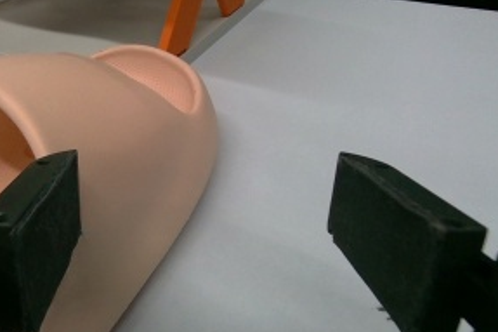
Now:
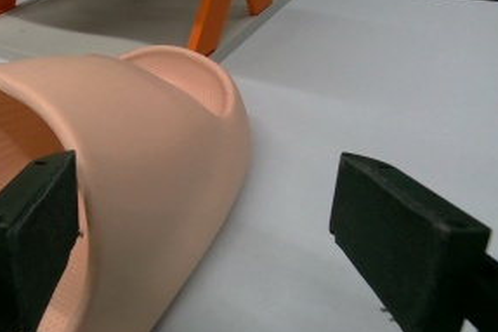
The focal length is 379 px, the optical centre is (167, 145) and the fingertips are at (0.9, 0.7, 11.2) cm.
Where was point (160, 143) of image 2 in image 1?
[125, 138]
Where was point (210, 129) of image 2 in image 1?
[178, 126]
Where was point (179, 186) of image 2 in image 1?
[144, 180]
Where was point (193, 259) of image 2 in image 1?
[160, 251]
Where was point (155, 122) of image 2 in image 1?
[120, 118]
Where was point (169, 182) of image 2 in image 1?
[133, 176]
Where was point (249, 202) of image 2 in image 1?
[218, 197]
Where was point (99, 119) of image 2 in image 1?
[64, 114]
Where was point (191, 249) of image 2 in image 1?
[158, 241]
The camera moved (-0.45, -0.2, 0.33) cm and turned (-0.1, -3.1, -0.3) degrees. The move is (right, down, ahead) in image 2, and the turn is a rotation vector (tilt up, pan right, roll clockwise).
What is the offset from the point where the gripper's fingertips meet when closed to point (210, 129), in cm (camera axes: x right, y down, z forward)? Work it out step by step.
Match in image 1: (178, 126)
Lens distortion: small
Without the rotation = (178, 126) rotated by (0.1, 3.1, 0.3) degrees = (199, 125)
Shift in x = 199 − 210 = -11 px
Pixels from centre = 199 − 167 = 32 px
Depth = (focal length × move right − pixels from centre × move ahead) / shift = (379 × (-0.45) − 32 × 0.33) / (-11) = (-170.55 − 10.56) / (-11) = -181.11 / (-11) = 16.5 cm
Right of the camera = (x − centre x) × depth / focal length = (210 − 167) × 16.5 / 379 = 1.9 cm
Down from the camera = (y − centre y) × depth / focal length = (129 − 145) × 16.5 / 379 = -0.7 cm
Offset = (right, down, depth) − fingertips = (1.9, -0.7, 16.5) − (0.9, 0.7, 11.2) = (1.0, -1.4, 5.3) cm
If I closed now, would that point be between the fingertips? no
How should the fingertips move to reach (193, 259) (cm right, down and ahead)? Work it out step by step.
Match in image 1: (160, 251)
Lens distortion: small
Without the rotation = (160, 251) rotated by (0.1, 3.1, 0.3) degrees = (180, 250)
Shift in x = 180 − 193 = -13 px
Pixels from centre = 180 − 167 = 13 px
Depth = (focal length × move right − pixels from centre × move ahead) / shift = (379 × (-0.45) − 13 × 0.33) / (-13) = (-170.55 − 4.29) / (-13) = -174.84 / (-13) = 13.4 cm
Right of the camera = (x − centre x) × depth / focal length = (193 − 167) × 13.4 / 379 = 0.9 cm
Down from the camera = (y − centre y) × depth / focal length = (259 − 145) × 13.4 / 379 = 4.0 cm
Offset = (right, down, depth) − fingertips = (0.9, 4.0, 13.4) − (0.9, 0.7, 11.2) = (0.0, 3.3, 2.2) cm
If I closed now, would that point be between the fingertips? no
